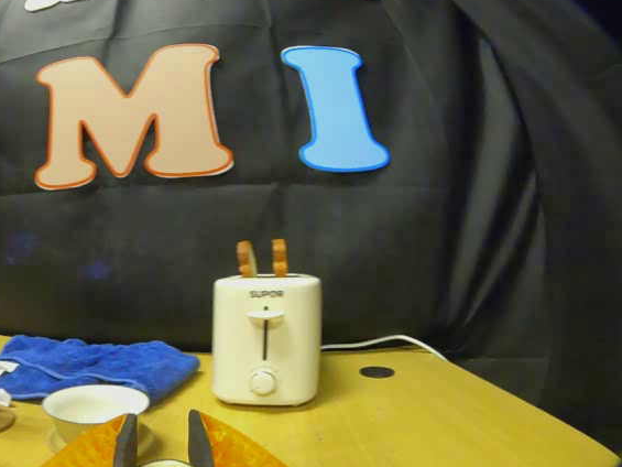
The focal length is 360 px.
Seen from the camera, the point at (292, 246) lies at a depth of 60.6 cm.
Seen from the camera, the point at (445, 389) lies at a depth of 43.0 cm.
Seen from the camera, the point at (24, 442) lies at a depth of 18.3 cm.
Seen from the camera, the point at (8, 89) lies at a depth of 48.6 cm.
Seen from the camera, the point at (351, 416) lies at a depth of 35.3 cm.
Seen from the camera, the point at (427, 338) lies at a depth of 64.2 cm.
